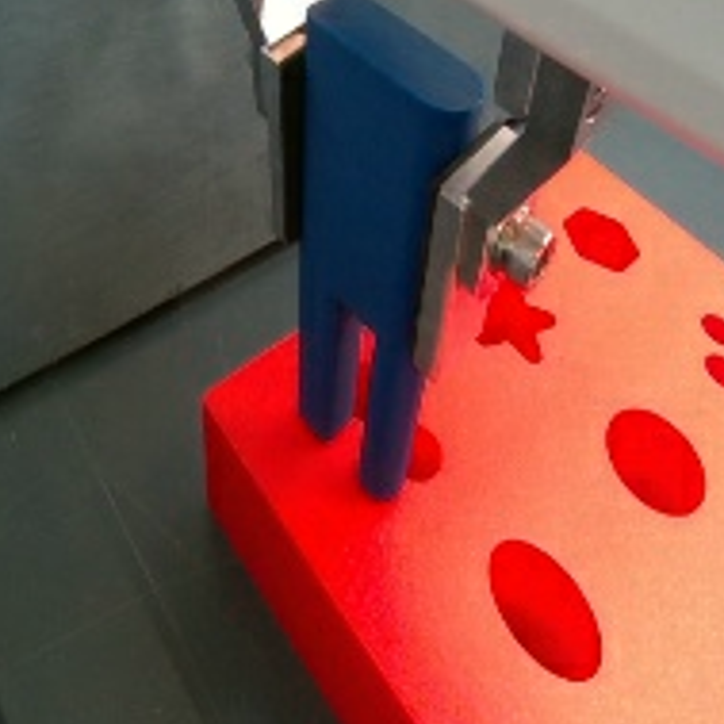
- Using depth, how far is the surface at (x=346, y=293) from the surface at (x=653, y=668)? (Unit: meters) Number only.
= 0.120
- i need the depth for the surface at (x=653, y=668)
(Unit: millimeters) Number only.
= 172
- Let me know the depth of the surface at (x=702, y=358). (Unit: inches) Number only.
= 9.8
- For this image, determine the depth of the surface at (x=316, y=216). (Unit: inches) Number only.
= 5.7
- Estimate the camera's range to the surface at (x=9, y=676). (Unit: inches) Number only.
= 7.4
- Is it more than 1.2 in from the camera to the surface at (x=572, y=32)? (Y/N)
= Y.
